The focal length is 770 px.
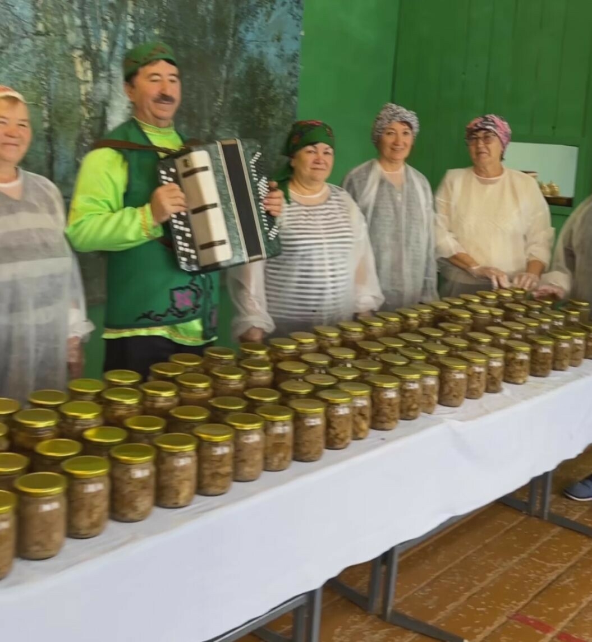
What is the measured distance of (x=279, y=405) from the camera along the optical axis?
1479 mm

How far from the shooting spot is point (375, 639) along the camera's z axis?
202cm

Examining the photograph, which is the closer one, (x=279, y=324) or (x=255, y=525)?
(x=255, y=525)

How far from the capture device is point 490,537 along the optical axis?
8.61ft

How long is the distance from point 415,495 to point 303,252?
914mm

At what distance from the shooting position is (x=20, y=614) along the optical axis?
1020 mm

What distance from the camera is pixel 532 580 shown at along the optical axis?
2.36 meters

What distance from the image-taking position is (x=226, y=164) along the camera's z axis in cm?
199

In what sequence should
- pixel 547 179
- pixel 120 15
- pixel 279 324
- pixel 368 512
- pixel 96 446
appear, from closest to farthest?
pixel 96 446
pixel 368 512
pixel 279 324
pixel 120 15
pixel 547 179

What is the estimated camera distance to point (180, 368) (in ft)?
5.27

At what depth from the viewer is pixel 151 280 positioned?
2.02 m

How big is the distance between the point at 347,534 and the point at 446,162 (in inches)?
136

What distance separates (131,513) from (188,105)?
275 centimetres

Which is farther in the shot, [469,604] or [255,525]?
[469,604]

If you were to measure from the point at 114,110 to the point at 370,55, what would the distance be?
1938 millimetres

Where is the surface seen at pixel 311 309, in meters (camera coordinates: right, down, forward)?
(0.05, -0.04, 2.37)

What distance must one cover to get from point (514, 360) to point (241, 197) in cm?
83

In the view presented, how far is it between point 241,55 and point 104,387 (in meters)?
2.75

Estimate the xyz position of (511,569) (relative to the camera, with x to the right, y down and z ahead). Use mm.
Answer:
(672, 777, 2414)

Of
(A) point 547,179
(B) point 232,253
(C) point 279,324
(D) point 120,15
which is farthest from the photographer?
(A) point 547,179

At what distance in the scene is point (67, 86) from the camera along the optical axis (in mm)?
3096

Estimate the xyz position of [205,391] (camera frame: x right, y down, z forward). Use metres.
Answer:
(-0.18, 0.14, 1.51)
